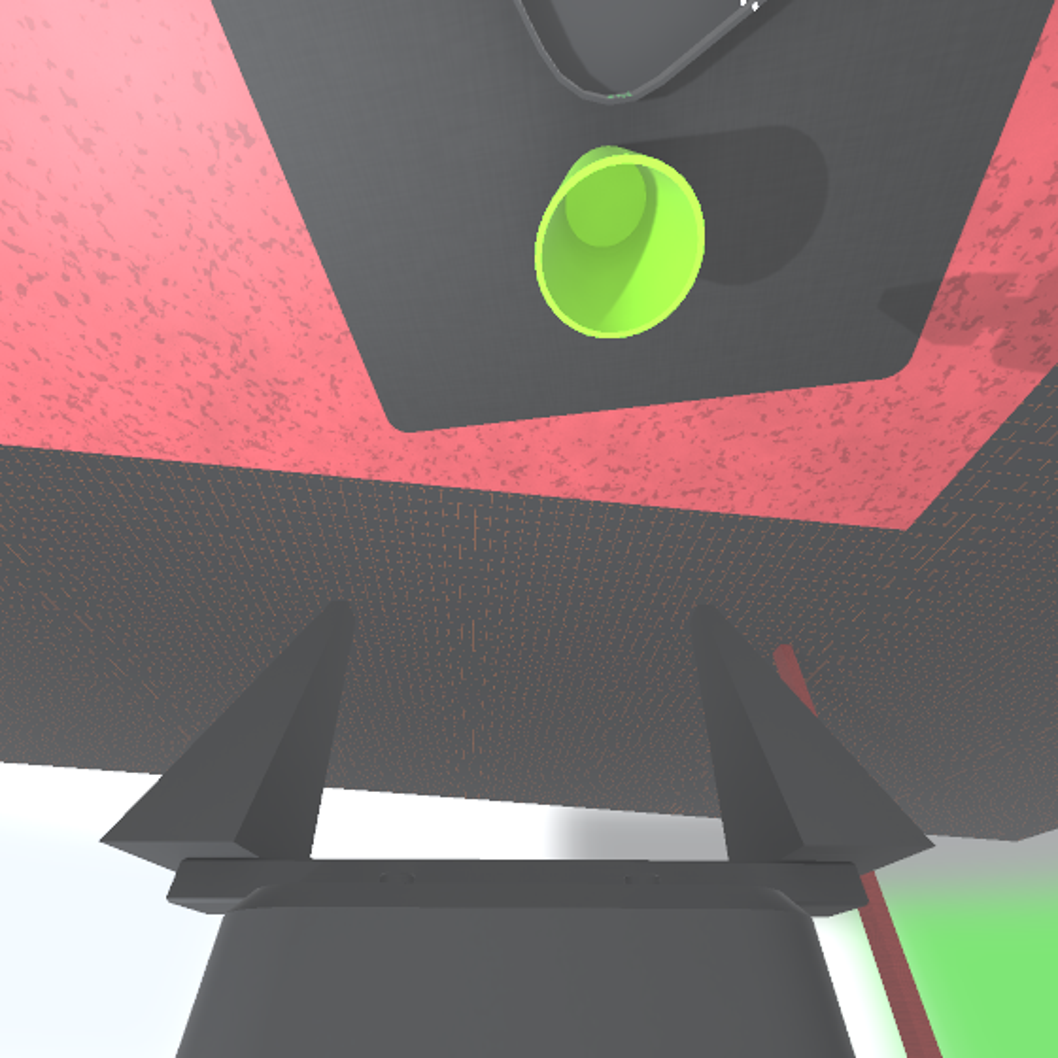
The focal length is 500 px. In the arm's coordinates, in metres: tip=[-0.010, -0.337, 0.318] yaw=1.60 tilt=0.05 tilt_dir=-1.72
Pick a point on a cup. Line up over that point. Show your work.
Cup: pixel (618, 244)
Where the gripper would land: (547, 252)
Error right in the image: about 0.044 m
Error up in the image: about 0.008 m
Image right, in the arm's axes = (cos(yaw), sin(yaw)) = (cos(1.60), sin(1.60)) = (-0.029, 1.000)
Image up, in the arm's axes = (-sin(yaw), cos(yaw)) = (-1.000, -0.029)
Move = error right * image right + error up * image up = 0.044 * (-0.029, 1.000) + 0.008 * (-1.000, -0.029) = (-0.009, 0.044) m
Goal = tip + move = (-0.010, -0.337) + (-0.009, 0.044) = (-0.019, -0.293) m
Distance to move = sqrt((-0.009)^2 + 0.044^2) = 0.045 m
Lined up before moving (within 0.02 m)? 0.045 >= 0.02, so no
